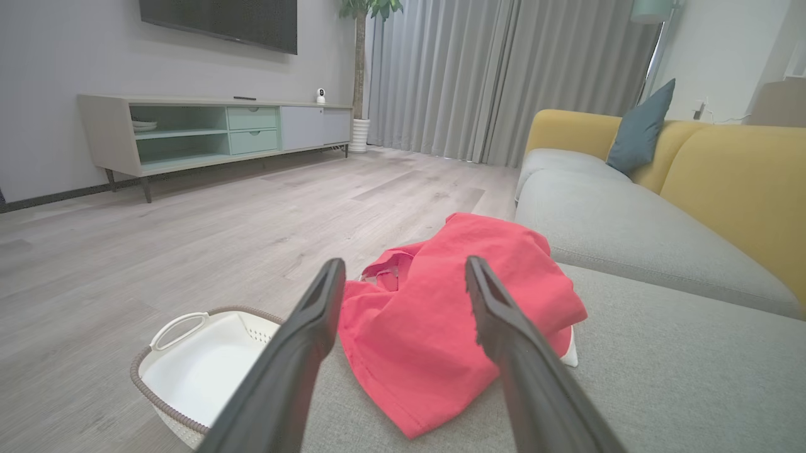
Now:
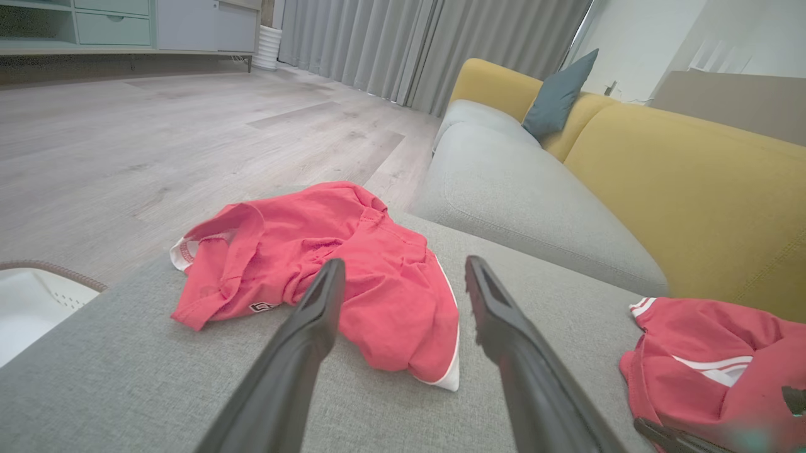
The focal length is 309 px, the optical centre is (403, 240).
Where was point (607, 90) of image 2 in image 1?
[696, 114]
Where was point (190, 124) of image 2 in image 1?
[311, 204]
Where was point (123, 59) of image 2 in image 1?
[257, 161]
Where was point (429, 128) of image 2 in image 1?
[508, 180]
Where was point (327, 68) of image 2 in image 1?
[408, 143]
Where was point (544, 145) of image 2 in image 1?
[634, 178]
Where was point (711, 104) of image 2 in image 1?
out of view
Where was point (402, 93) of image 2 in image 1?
[477, 152]
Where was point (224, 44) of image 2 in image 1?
[328, 138]
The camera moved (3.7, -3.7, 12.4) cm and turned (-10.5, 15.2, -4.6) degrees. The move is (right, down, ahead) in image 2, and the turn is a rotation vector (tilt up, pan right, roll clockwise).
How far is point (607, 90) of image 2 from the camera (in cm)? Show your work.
In image 1: (696, 114)
Lens distortion: too large to triangulate
Depth by eye ≈ 198.8 cm
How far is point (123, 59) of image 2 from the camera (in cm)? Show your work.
In image 1: (257, 161)
Lens distortion: too large to triangulate
Depth by eye ≈ 188.7 cm
